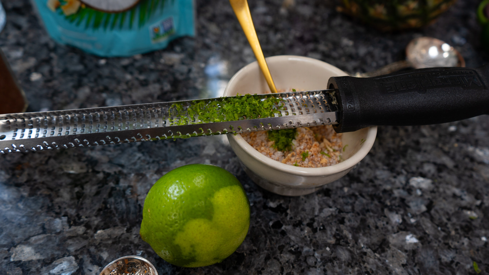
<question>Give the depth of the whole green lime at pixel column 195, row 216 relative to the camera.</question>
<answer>17.7 cm</answer>
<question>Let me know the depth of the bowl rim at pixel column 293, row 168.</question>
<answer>19.1 cm</answer>
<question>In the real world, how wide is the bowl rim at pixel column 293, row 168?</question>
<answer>8.7 cm</answer>
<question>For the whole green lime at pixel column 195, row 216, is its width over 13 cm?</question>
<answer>no</answer>
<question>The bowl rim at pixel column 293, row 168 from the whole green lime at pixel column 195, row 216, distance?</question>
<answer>6.0 cm</answer>
